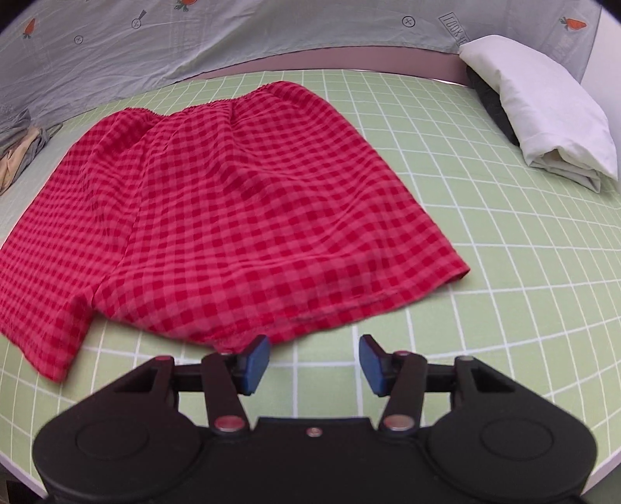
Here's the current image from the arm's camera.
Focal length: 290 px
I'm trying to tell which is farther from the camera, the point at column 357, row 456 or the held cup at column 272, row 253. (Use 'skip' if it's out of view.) skip
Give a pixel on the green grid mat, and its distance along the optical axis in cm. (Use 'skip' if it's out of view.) column 505, row 271, 21.3 cm
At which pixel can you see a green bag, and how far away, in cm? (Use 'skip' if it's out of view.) skip
